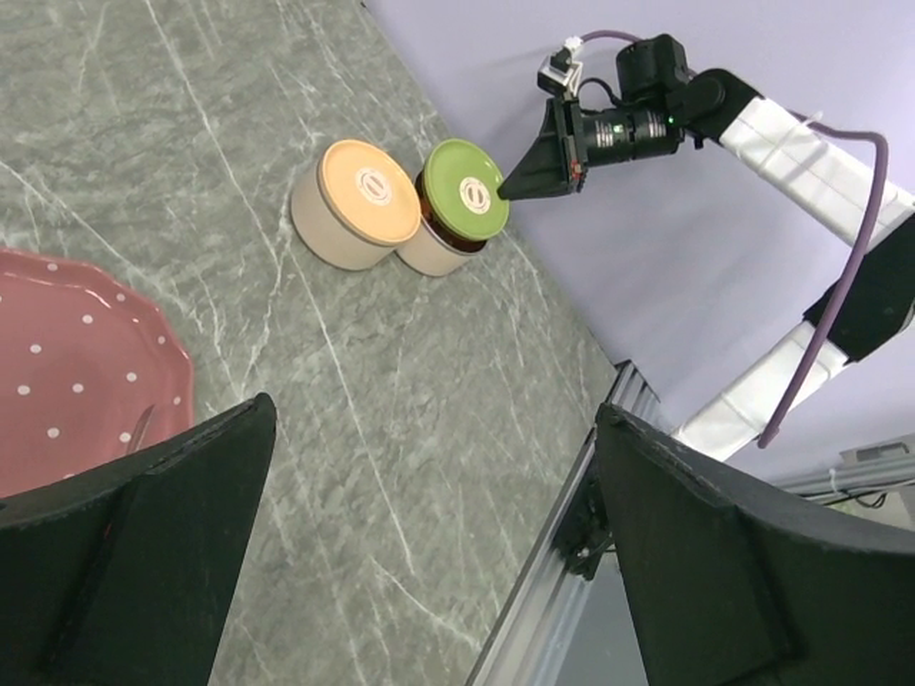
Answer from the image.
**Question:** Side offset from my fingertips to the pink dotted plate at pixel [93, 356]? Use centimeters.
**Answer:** left 24.8

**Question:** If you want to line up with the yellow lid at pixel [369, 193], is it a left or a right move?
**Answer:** left

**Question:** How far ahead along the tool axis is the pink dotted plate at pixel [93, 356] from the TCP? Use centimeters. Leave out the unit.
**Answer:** 15.5

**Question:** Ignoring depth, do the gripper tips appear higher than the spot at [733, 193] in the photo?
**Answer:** no

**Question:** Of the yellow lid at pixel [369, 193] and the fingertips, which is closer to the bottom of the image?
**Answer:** the fingertips

